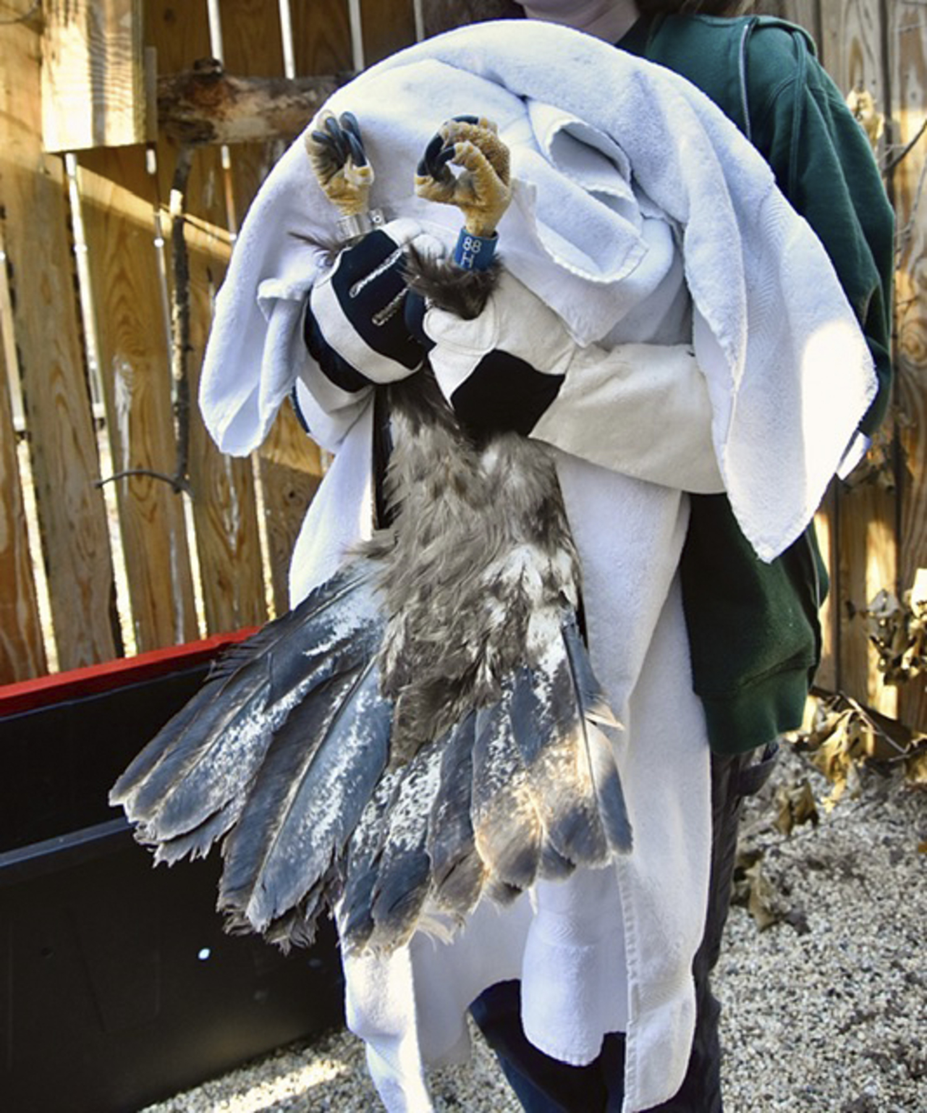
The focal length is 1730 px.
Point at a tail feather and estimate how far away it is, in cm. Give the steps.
Pixel: (315, 809)
Opposite edges: (248, 921), (377, 671)
Size in the image = √((377 - 248)² + (921 - 671)²) = 281 px
True size ≈ 24.4 cm
Depth = focal length · true size / size in the image = 1730 · 24.4 / 281 = 150.2 cm
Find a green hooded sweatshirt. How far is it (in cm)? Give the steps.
Pixel: (858, 244)
Opposite edges: (758, 744), (786, 27)
Size in the image = √((786 - 758)² + (744 - 27)²) = 718 px
True size ≈ 64.5 cm
Depth = focal length · true size / size in the image = 1730 · 64.5 / 718 = 155.4 cm
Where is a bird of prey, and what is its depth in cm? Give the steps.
Pixel: (404, 669)
Opposite edges: (351, 950), (491, 128)
Size in the image = √((491 - 351)² + (950 - 128)²) = 834 px
True size ≈ 73.4 cm
Depth = focal length · true size / size in the image = 1730 · 73.4 / 834 = 152.3 cm
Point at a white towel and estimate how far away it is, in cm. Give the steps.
Pixel: (584, 248)
Opposite edges: (284, 159), (863, 337)
Size in the image = √((863 - 284)² + (337 - 159)²) = 606 px
True size ≈ 50.6 cm
Depth = focal length · true size / size in the image = 1730 · 50.6 / 606 = 144.5 cm
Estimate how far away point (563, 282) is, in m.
1.413
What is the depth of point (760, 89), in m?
1.532
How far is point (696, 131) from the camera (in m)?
1.408
